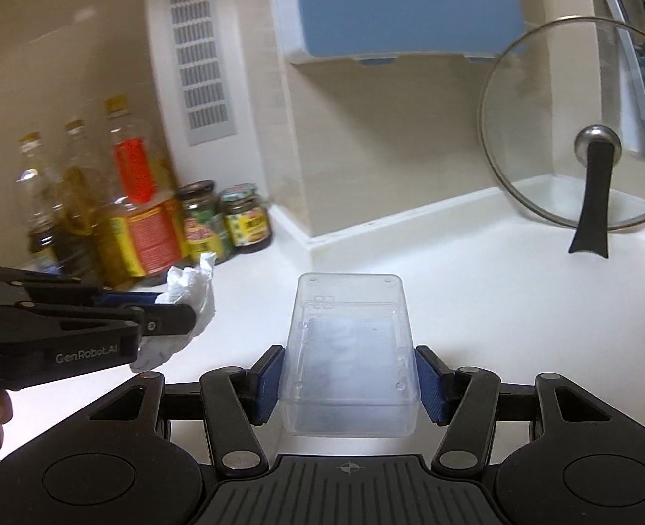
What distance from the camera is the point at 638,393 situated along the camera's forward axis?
0.676 ft

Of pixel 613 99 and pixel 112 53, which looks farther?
pixel 112 53

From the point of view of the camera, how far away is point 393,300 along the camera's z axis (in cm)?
15.7

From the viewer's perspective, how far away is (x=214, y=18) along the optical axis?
1.598 ft

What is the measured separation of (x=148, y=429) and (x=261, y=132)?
0.531 metres

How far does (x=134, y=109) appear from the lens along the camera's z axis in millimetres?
511

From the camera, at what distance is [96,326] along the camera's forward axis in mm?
146

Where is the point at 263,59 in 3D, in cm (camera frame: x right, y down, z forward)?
(-8.0, -26.0, 42.2)

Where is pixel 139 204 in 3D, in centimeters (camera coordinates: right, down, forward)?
(-26.6, -8.4, 48.8)

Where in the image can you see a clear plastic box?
(350, 347)

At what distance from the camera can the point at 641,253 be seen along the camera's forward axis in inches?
14.80

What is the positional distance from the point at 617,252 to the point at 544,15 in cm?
41.0

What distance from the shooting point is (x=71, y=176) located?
435 millimetres

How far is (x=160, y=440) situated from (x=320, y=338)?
0.087 metres

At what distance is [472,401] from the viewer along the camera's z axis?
2.96 inches

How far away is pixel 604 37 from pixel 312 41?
1.582 feet

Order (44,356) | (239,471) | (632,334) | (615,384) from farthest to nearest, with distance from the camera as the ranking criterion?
(632,334) > (615,384) > (44,356) > (239,471)
